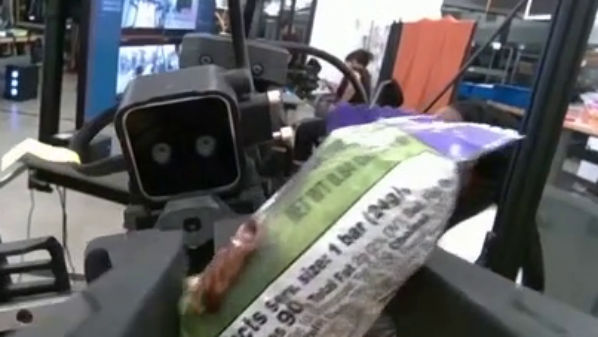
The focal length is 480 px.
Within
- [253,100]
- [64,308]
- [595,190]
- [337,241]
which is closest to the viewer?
[64,308]

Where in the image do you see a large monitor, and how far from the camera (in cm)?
[144, 14], 111.4 cm

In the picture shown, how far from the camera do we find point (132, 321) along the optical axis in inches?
2.63

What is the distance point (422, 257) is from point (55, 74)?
3.895ft

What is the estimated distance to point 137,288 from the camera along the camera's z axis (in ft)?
0.240

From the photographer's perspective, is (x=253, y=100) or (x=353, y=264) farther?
(x=253, y=100)

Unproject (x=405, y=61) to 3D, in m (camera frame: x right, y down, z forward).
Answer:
(1.073, -1.100, 5.101)

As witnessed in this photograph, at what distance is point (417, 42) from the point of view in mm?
4980

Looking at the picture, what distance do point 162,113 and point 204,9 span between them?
4.479 feet

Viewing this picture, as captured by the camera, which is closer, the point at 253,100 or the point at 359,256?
the point at 359,256

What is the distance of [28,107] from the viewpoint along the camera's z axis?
16.852 feet

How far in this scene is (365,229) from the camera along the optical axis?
86 millimetres

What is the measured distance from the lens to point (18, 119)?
480.4cm

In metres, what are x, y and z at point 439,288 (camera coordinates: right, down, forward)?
(0.023, 0.020, 0.083)

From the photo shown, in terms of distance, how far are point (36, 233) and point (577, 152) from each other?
4702 millimetres

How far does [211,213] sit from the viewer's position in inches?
7.64

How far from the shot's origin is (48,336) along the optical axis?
2.27 inches
